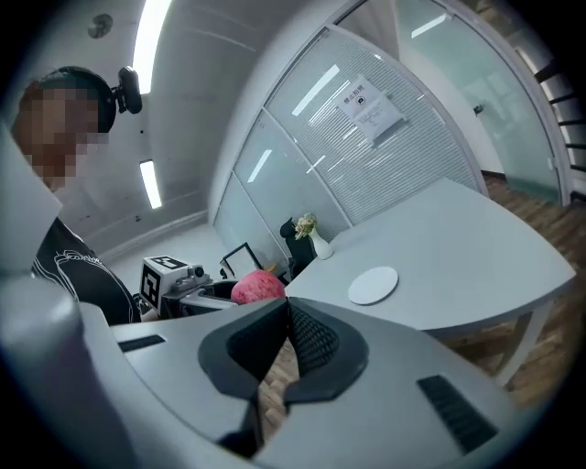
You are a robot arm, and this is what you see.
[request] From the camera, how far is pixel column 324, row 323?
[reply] 2.6 inches
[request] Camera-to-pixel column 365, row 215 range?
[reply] 44.9 inches
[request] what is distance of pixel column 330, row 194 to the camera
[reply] 50.5 inches
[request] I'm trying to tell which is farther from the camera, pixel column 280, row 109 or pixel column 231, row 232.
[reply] Pixel column 231, row 232
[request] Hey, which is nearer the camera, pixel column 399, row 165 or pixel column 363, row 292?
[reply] Pixel column 363, row 292
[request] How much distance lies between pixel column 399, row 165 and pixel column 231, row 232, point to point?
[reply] 127.9 inches
